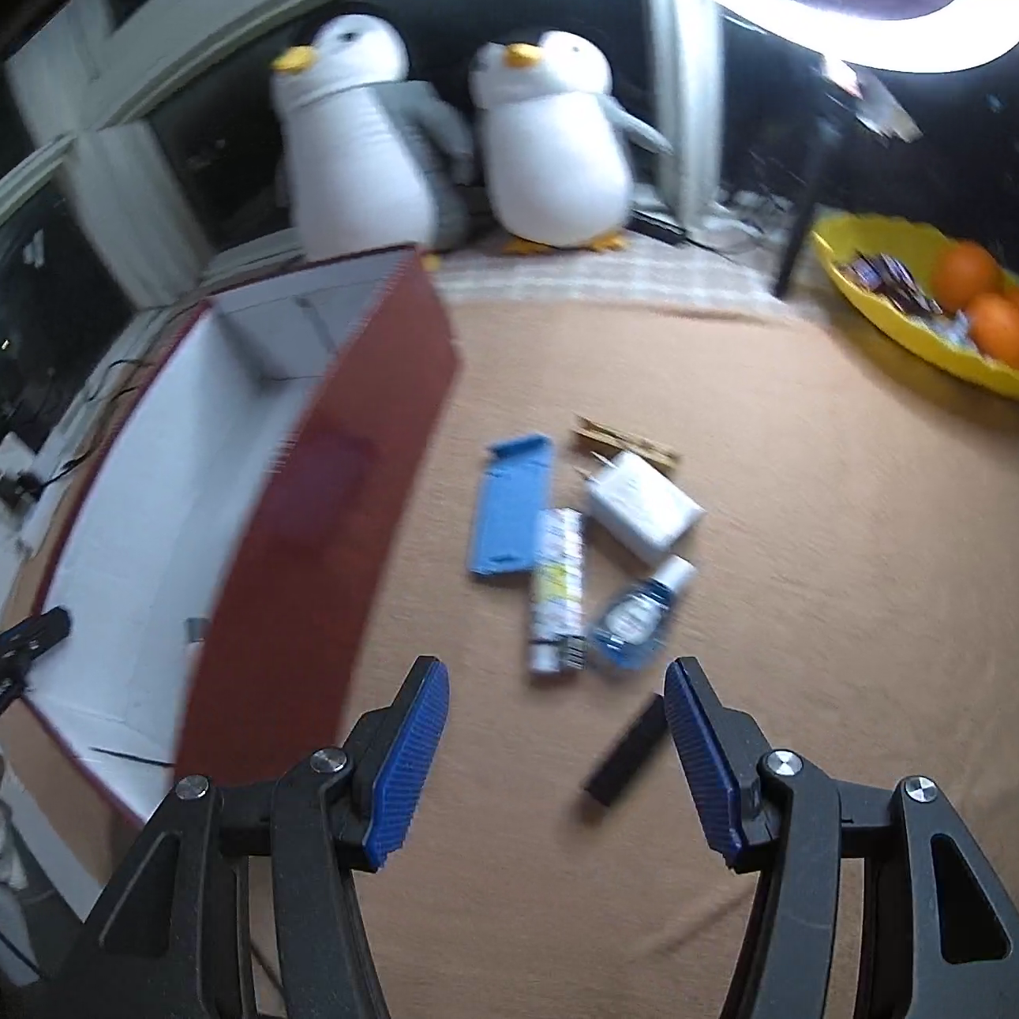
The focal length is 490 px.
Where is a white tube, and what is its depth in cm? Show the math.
Location: (557, 590)
Opposite edges: (532, 592), (583, 592)
Span in pixels = 583 - 532 = 51 px
True span ~ 2.4 cm
Depth = focal length * true span / span in pixels = 490 * 2.4 / 51 = 23.1 cm
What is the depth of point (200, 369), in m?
0.272
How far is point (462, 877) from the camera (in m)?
0.176
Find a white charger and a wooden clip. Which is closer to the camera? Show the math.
White charger: at (644, 507), depth ~ 22.4 cm
Wooden clip: at (624, 443), depth ~ 25.5 cm
Depths: 22.4 < 25.5
Closer to the camera: white charger
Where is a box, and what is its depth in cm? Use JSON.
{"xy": [332, 499], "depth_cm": 19.8}
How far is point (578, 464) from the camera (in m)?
0.267
